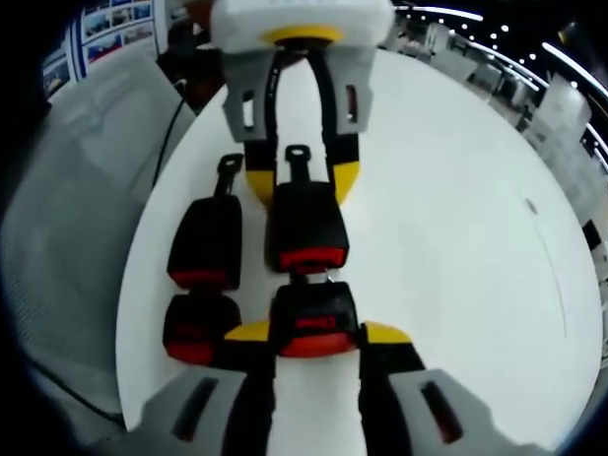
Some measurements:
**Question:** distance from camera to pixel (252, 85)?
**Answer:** Roughly 4.0 in.

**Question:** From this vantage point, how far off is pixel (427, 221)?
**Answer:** Roughly 7.2 in.

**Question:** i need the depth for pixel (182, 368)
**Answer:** Roughly 4.3 in.

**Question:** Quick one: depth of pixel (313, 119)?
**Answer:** Roughly 11.0 in.

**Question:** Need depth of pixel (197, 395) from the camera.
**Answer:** Roughly 1.7 in.

